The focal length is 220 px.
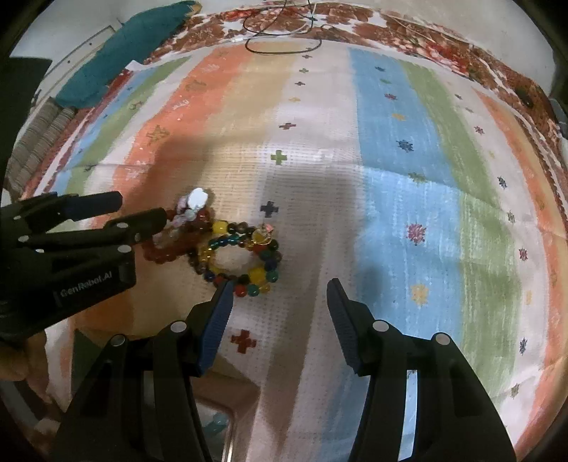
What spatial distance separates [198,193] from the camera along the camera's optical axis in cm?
19.1

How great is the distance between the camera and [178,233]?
19.1cm

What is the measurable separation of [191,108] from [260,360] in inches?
13.40

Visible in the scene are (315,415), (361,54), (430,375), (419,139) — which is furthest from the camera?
(361,54)

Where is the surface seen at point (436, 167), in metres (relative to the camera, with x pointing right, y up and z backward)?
(0.179, 0.077, -0.201)

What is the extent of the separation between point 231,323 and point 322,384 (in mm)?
86

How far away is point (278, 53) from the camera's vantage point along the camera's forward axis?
336 mm

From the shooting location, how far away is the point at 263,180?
0.683 ft

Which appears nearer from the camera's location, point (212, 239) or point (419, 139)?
point (212, 239)

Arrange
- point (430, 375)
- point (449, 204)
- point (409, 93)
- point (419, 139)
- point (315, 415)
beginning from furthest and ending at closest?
1. point (409, 93)
2. point (419, 139)
3. point (449, 204)
4. point (315, 415)
5. point (430, 375)

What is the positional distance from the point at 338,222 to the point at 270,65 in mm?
333

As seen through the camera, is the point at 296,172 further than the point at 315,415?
Yes

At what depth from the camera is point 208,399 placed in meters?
0.08

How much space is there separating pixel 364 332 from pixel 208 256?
0.480 ft

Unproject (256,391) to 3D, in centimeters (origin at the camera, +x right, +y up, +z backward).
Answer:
(-2.1, -12.3, -13.6)

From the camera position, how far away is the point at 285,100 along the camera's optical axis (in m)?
0.26

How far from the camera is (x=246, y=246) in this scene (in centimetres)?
18.5

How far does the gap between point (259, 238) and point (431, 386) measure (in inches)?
6.26

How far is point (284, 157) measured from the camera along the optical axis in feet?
0.70

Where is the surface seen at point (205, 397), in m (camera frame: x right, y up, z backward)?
(-0.041, -0.087, -0.085)

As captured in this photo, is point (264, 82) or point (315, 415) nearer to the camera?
point (315, 415)

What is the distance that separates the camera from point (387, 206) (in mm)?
185

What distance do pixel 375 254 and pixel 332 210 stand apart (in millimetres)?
53
